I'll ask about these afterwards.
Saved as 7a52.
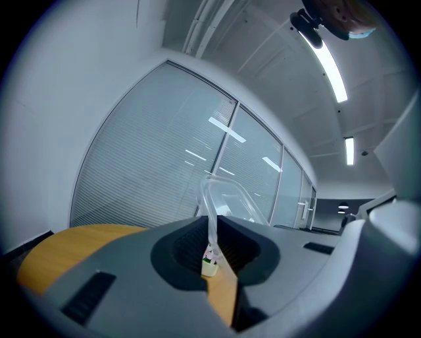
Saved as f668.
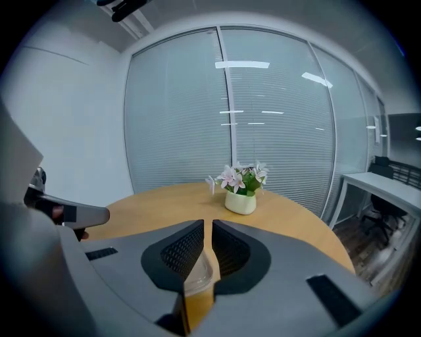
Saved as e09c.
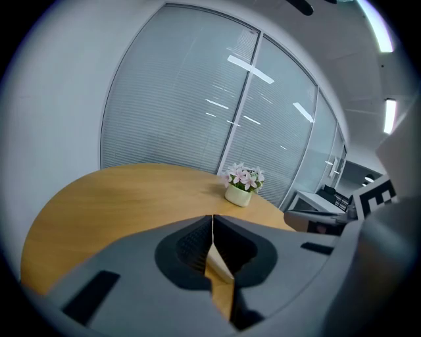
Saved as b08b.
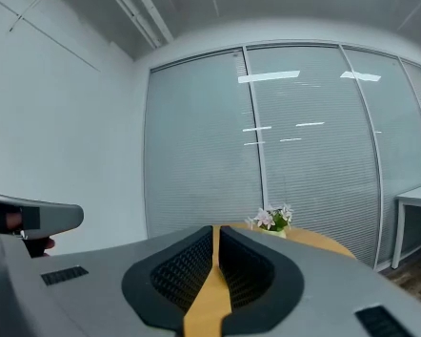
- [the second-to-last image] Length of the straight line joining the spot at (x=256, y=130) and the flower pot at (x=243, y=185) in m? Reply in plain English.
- Best guess: 0.60 m.
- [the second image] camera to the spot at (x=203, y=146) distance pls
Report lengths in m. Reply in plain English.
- Looks like 0.74 m.
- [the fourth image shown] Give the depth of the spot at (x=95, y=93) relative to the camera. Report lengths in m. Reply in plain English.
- About 0.94 m.
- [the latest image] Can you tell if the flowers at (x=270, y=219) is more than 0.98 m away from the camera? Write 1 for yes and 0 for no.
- 0
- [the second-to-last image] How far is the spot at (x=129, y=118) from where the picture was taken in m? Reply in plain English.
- Around 0.55 m.
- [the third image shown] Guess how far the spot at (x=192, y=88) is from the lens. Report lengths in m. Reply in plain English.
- 0.58 m or so.
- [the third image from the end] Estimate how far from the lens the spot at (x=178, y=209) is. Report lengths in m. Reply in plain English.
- It's about 0.40 m away.
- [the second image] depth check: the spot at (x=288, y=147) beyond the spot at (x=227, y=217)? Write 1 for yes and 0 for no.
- 1
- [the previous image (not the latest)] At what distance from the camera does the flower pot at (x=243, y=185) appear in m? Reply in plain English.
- Maybe 0.42 m.
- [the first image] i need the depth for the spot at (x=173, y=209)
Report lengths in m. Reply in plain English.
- The spot at (x=173, y=209) sits about 0.72 m away.
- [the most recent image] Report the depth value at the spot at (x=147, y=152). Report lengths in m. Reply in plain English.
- I'd say 1.28 m.
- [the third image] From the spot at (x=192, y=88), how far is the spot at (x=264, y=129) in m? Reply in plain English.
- Estimated: 0.67 m.
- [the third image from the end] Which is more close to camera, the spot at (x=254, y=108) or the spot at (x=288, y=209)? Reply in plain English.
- The spot at (x=288, y=209) is in front.
